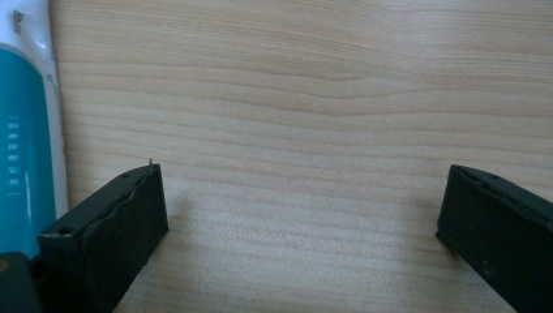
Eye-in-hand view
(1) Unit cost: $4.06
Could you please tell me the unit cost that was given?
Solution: $4.06 per unit
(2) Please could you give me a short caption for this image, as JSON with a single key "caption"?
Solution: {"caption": "Gripper above a pale wood-grain surface beside a teal and white object"}
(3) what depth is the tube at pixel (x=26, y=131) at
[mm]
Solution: Approx. 92 millimetres
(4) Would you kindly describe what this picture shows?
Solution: Two dark gripper fingers are spread apart over a light wood-grain surface, with part of a teal and white item at the left edge.
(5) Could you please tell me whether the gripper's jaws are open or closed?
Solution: The gripper's jaws are open, with a wide gap between them.
